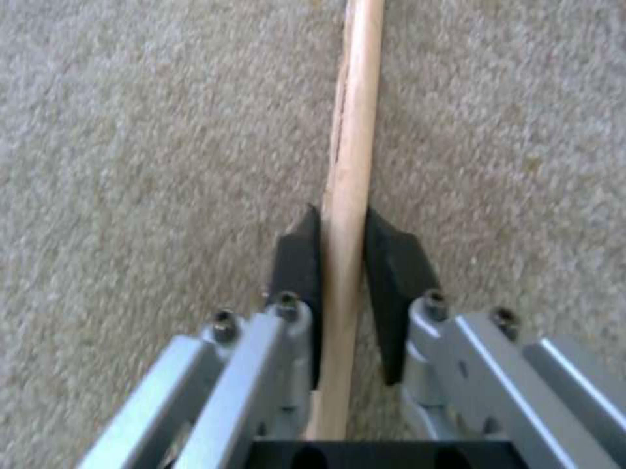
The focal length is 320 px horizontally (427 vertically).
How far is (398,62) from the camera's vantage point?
0.466ft

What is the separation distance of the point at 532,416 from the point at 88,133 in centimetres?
18.5

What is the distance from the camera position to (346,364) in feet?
0.343

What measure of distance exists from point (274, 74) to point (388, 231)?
8.4 centimetres

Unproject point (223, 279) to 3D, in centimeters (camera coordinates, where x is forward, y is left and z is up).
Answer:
(12.5, 3.6, -1.3)

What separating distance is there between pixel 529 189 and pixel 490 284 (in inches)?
1.31

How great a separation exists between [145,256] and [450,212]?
124 mm

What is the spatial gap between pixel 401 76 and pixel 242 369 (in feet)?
0.390

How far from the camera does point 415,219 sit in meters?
0.123

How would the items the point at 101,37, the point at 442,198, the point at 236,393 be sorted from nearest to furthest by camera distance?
the point at 236,393, the point at 442,198, the point at 101,37

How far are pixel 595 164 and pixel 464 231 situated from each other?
55mm

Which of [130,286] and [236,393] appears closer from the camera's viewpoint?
[236,393]

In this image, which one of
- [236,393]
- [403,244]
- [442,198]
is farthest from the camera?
[442,198]

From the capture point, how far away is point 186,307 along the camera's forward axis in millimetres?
124

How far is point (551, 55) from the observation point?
0.134 m

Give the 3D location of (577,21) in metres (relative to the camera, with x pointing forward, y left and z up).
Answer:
(0.138, -0.116, 0.071)

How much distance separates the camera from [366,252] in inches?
4.41

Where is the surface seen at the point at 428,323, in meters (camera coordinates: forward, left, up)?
(0.077, -0.028, -0.016)

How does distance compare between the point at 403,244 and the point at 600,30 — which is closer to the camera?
the point at 403,244

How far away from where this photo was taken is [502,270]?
0.115 meters

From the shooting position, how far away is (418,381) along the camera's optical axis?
81mm

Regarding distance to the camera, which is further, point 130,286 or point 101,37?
point 101,37

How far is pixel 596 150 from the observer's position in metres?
0.122
